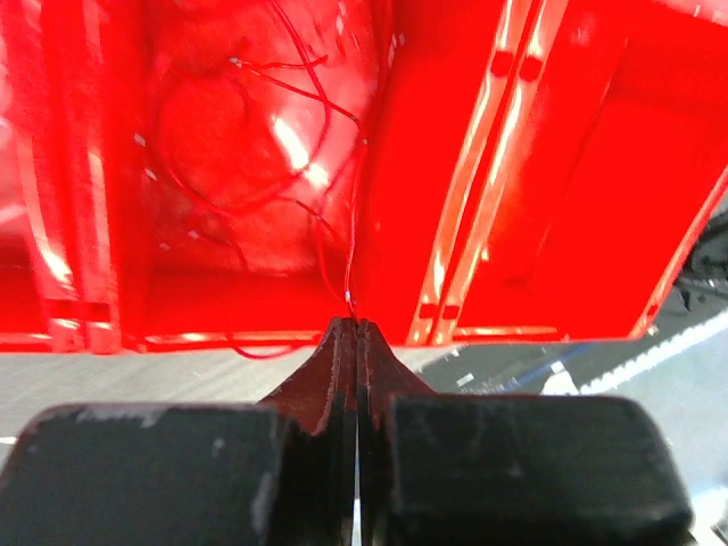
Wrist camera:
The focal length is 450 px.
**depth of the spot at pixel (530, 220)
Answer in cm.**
The camera is 26.2cm from the spot at pixel (530, 220).

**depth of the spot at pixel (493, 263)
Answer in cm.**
The camera is 27.1cm from the spot at pixel (493, 263).

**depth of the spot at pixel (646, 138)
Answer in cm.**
The camera is 21.2cm from the spot at pixel (646, 138).

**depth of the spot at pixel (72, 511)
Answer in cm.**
The camera is 2.9cm from the spot at pixel (72, 511).

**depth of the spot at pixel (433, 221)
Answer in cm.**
The camera is 15.7cm from the spot at pixel (433, 221).

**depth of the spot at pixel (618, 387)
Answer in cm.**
The camera is 38.1cm from the spot at pixel (618, 387).

